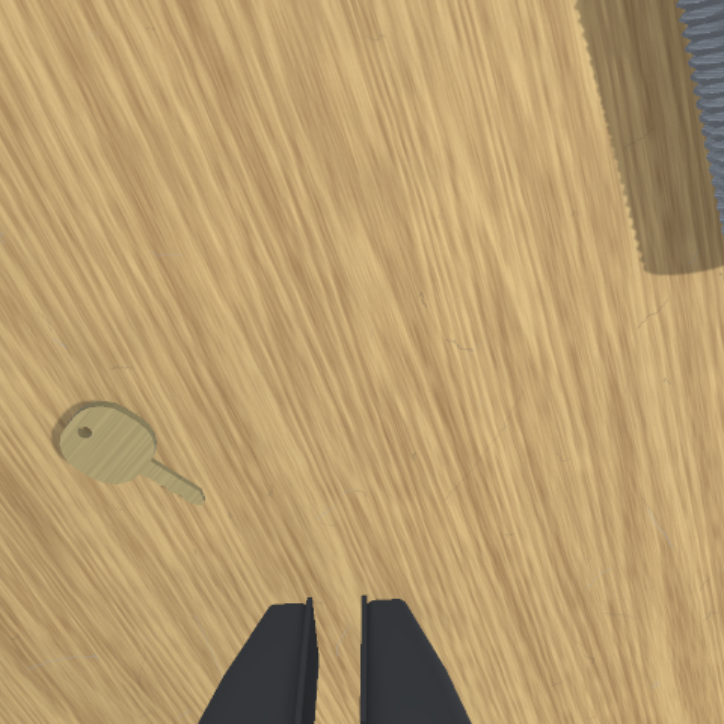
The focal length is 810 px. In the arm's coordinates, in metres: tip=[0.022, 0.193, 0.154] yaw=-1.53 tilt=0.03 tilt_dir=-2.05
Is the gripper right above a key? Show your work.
Key: pixel (119, 450)
Where the gripper would land: (344, 337)
Offset right in the picture ≈ -0.066 m
Offset up in the picture ≈ -0.031 m
Picture right, in the arm's axes = (cos(yaw), sin(yaw)) = (cos(-1.53), sin(-1.53)) = (0.041, -0.999)
Picture up, in the arm's axes = (-sin(yaw), cos(yaw)) = (0.999, 0.041)
Move = offset right × picture right + offset up × picture up = -0.066 × (0.041, -0.999) + (-0.031) × (0.999, 0.041) = (-0.034, 0.065) m
Goal = tip + move = (0.022, 0.193) + (-0.034, 0.065) = (-0.012, 0.258) m
Length of the move = √((-0.034)² + 0.065²) = 0.073 m
Lined up (within 0.02 m)? 0.073 ≥ 0.02, so no
